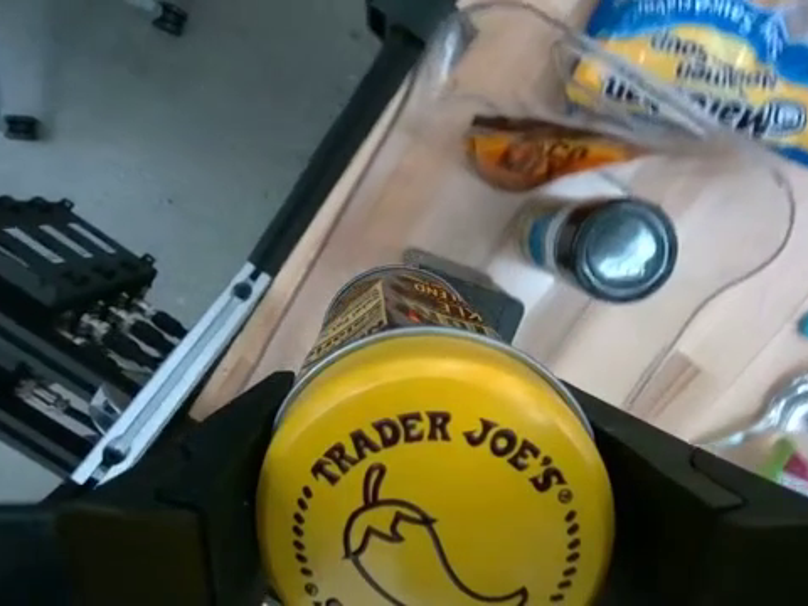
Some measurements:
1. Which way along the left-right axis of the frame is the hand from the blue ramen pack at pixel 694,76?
left
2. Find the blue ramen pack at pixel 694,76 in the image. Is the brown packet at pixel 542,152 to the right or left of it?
left
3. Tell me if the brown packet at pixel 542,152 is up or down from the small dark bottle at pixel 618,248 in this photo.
up
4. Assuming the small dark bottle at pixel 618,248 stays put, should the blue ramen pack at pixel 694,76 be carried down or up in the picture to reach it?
down
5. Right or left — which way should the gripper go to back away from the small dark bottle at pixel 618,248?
left
